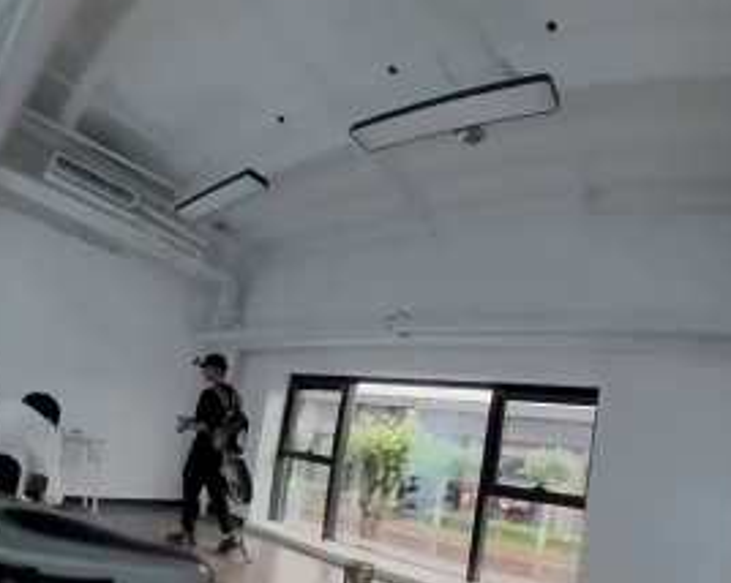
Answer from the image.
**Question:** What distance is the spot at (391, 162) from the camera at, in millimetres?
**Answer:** 3568 millimetres

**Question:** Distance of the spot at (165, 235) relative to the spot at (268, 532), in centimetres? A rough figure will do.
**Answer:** 341 centimetres

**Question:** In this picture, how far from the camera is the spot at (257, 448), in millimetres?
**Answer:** 4597 millimetres

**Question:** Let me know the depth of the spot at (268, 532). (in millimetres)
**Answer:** 4021 millimetres

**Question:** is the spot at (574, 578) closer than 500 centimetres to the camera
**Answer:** yes

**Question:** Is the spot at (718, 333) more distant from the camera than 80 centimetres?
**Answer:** yes

